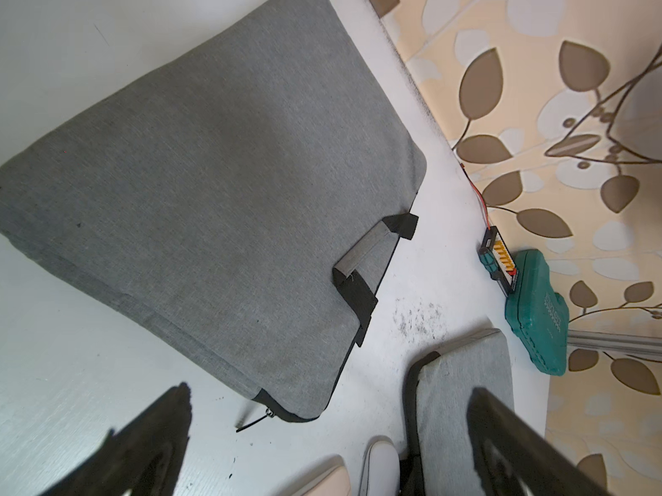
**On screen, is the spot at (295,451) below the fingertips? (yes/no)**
Yes.

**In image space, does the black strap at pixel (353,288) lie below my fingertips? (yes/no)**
No.

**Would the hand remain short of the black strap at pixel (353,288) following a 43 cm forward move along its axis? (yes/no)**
No.

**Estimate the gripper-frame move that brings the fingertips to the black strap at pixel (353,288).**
Right by 3 cm, down by 9 cm and forward by 19 cm.

